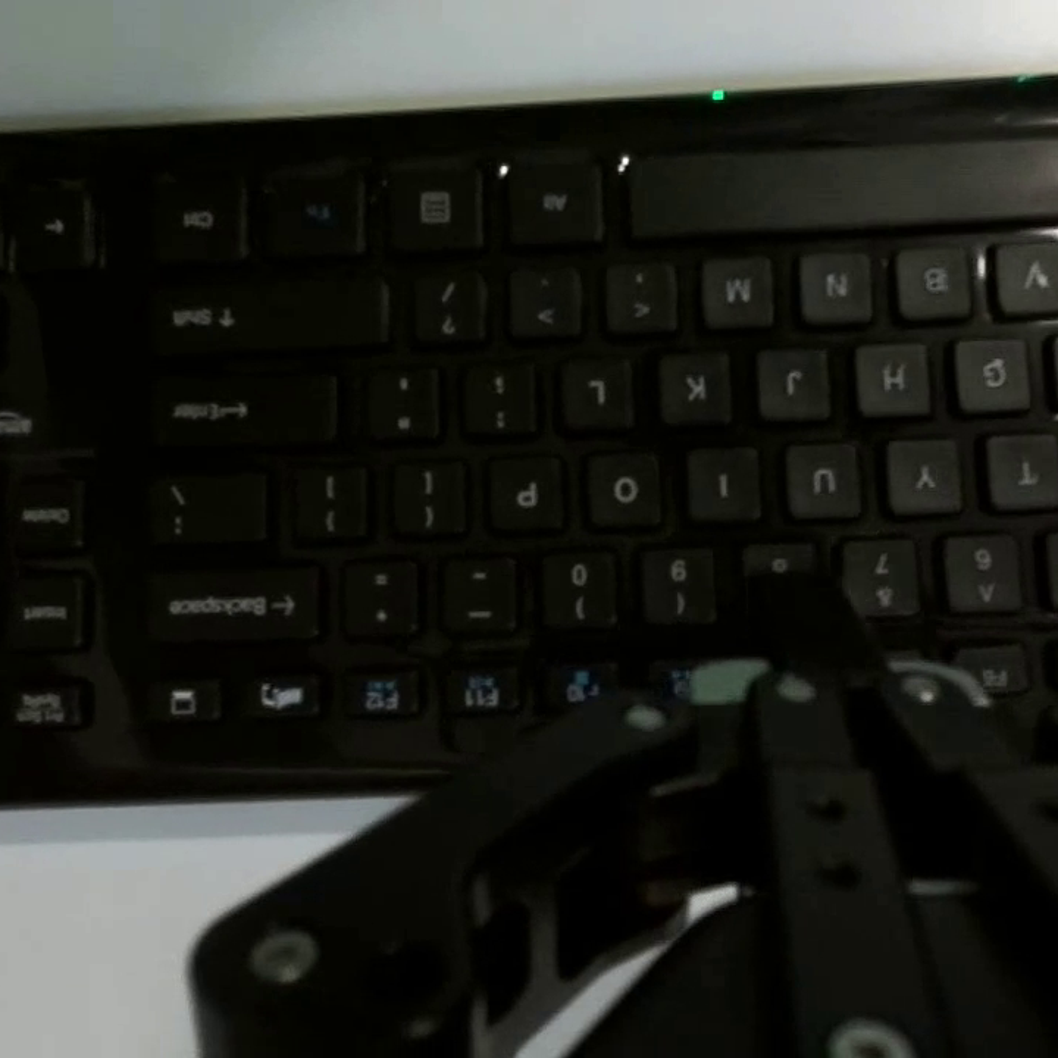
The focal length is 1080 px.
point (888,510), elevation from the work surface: 0.7 in
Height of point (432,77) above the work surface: 0.0 in
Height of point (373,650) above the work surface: 0.7 in
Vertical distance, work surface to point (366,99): 0.0 in
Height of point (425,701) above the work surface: 0.8 in
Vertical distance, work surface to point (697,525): 0.7 in
